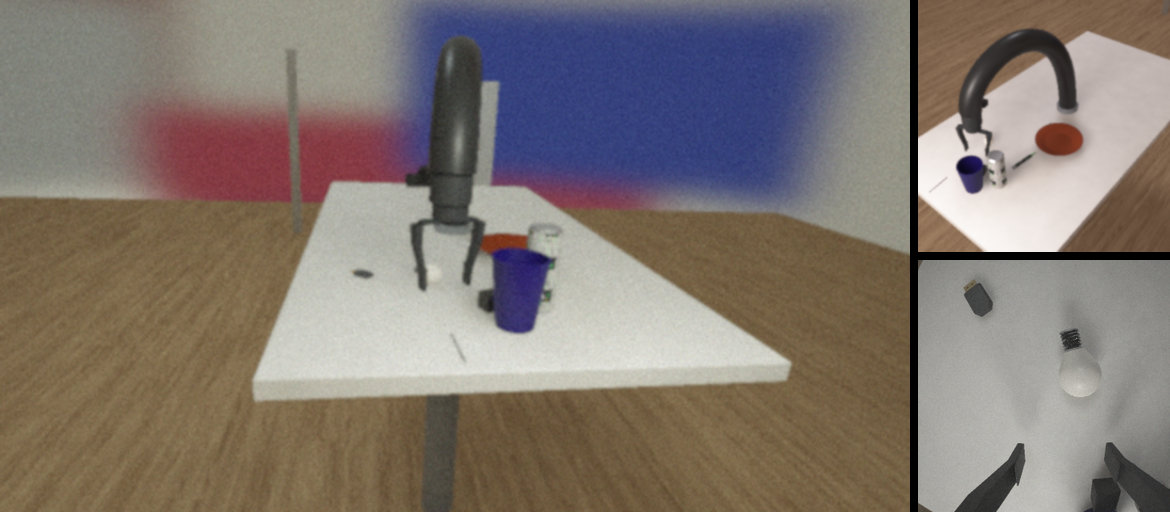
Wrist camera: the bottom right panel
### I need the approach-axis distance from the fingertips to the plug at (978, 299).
12 mm.

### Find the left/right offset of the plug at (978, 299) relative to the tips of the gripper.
Left: 82 mm.

